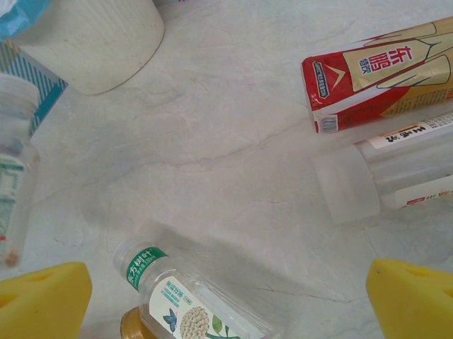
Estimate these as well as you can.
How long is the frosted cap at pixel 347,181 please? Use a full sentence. At its longest, the frosted cap at pixel 347,181 measures roughly 53 mm.
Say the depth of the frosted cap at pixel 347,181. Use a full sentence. The frosted cap at pixel 347,181 sits 201 mm from the camera.
